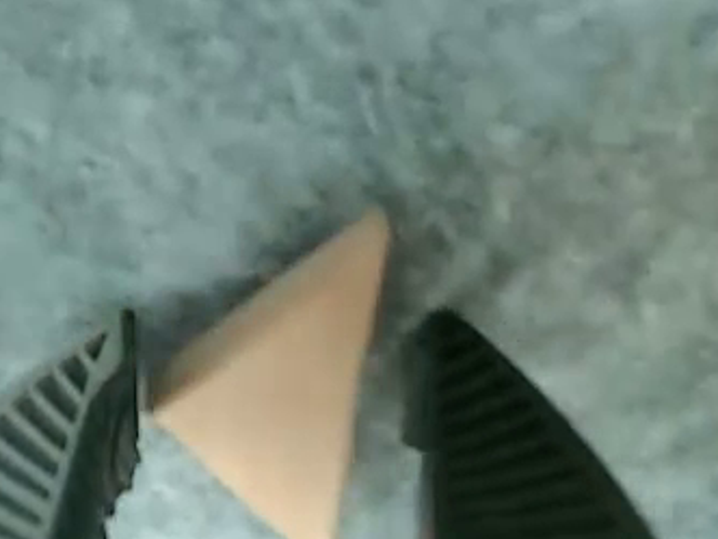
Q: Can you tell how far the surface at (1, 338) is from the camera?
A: 0.108 m
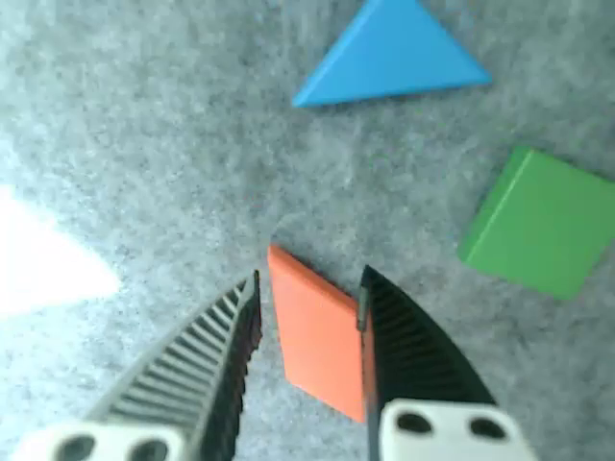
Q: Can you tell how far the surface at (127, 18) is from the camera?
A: 0.096 m
